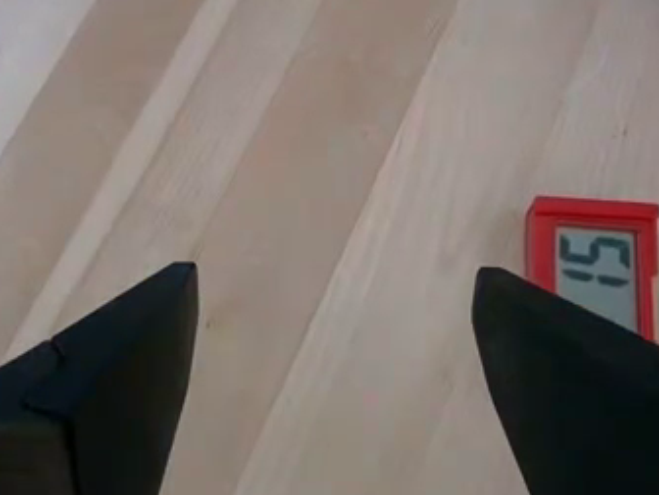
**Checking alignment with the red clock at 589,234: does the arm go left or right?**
right

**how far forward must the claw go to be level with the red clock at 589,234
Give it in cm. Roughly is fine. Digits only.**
7

